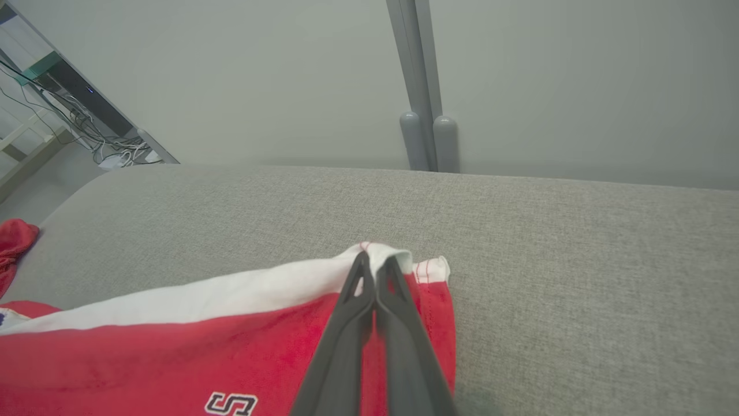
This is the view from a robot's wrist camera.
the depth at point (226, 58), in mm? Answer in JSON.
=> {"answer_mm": 549}
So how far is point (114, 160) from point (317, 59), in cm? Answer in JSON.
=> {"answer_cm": 157.1}
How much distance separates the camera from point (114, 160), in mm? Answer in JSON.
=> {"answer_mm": 1443}
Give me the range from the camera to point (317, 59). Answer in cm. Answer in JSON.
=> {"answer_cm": 47.9}
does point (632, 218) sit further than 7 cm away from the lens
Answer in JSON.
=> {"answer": true}
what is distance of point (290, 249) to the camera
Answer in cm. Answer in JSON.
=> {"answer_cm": 22.1}
